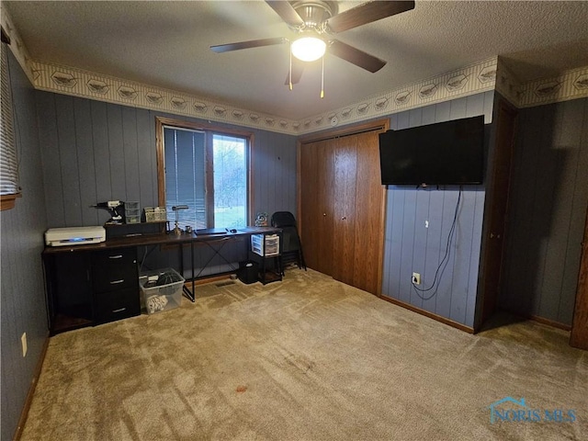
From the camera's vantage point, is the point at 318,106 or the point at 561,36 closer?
the point at 561,36

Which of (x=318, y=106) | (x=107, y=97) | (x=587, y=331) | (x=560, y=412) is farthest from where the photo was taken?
(x=318, y=106)

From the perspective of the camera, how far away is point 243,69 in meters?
2.65

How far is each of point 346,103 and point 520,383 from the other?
3351 mm

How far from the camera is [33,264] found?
2.12m

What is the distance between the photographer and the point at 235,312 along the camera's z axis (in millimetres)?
2980

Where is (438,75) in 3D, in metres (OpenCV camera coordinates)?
(1.45, -1.45, 2.74)

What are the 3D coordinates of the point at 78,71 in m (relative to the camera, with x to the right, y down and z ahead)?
(-2.17, -1.50, 2.76)

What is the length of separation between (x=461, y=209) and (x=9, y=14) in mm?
3839

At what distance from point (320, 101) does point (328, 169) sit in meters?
0.96

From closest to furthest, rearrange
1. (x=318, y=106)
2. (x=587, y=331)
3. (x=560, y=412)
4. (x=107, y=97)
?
(x=560, y=412), (x=587, y=331), (x=107, y=97), (x=318, y=106)

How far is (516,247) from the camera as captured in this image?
3023 millimetres

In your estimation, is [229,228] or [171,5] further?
[229,228]

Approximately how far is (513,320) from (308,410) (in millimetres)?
2583

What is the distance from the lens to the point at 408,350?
2340mm

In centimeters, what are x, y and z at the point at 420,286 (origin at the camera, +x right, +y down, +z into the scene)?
(141, 73, 307)

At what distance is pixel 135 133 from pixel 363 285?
3412mm

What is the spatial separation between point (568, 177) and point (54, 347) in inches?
193

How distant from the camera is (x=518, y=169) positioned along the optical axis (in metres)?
2.96

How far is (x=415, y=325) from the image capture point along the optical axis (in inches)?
109

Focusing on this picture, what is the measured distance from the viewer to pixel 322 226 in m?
4.35

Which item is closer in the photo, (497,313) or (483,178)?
(483,178)

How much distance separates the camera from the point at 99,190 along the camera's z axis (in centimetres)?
303
